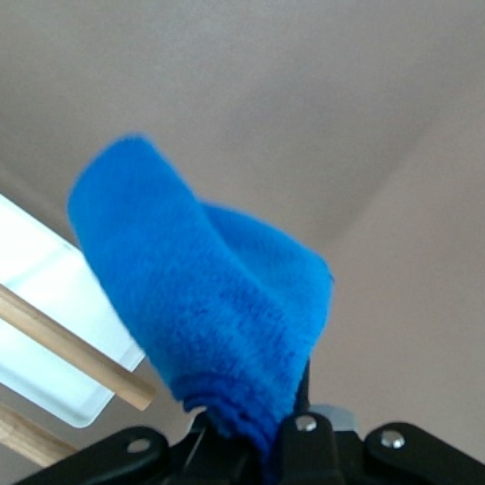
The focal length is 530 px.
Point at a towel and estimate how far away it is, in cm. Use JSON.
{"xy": [222, 297], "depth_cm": 12.8}
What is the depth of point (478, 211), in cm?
49.4
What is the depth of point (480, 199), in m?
0.495
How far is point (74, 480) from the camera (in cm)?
9.8
